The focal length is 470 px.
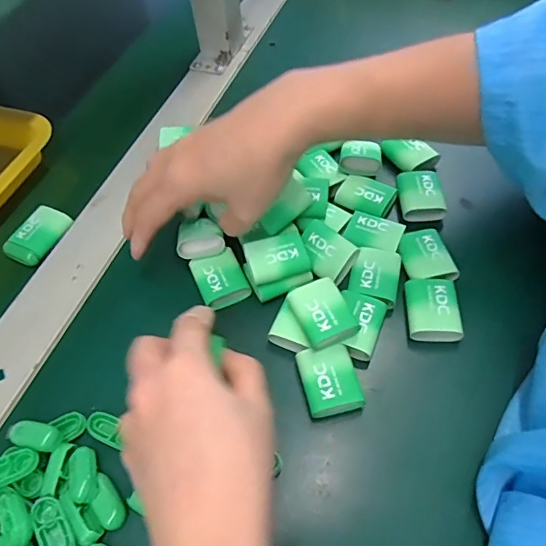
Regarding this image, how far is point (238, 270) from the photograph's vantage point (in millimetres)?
351

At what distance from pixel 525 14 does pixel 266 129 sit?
0.513 ft

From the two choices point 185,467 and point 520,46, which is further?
point 520,46

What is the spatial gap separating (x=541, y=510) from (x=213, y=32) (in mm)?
506

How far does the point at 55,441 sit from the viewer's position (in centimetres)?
28.3

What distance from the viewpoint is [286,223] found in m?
0.346

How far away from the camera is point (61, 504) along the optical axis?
26.2 centimetres

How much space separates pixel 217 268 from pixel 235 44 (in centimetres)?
31.1

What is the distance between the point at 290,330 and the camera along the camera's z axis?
317 mm

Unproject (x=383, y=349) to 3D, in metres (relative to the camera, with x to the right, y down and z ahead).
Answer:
(0.078, 0.054, 0.333)

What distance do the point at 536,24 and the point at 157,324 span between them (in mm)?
302

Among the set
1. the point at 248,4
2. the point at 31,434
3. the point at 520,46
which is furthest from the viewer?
the point at 248,4

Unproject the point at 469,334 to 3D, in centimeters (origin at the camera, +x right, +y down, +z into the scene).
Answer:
(13.8, 4.3, 33.1)

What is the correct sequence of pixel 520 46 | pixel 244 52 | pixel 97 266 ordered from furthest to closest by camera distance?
pixel 244 52 → pixel 97 266 → pixel 520 46

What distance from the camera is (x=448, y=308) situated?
1.060ft

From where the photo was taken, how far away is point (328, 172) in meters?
0.400

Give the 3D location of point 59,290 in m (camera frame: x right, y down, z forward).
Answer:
(-0.164, 0.013, 0.364)

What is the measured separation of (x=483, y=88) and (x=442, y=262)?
123mm

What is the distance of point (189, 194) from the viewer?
0.292 m

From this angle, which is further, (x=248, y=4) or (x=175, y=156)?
(x=248, y=4)

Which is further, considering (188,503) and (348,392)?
(348,392)

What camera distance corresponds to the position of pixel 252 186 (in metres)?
0.285

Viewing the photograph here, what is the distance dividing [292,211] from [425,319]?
0.119 meters
